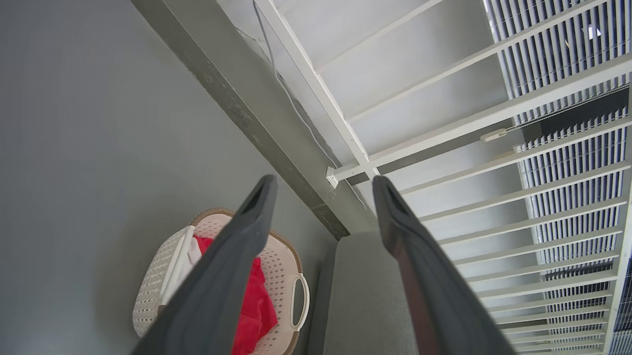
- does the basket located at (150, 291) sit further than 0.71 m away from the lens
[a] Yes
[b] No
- [b] No
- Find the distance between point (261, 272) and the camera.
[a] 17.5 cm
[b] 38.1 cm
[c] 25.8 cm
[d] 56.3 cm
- [d] 56.3 cm
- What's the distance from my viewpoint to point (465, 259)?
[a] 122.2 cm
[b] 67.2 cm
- [a] 122.2 cm
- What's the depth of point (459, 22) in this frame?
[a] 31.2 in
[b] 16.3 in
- [a] 31.2 in
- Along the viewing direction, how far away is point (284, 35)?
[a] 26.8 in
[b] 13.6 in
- [a] 26.8 in
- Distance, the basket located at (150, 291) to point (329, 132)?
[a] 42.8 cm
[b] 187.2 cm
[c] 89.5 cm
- [c] 89.5 cm
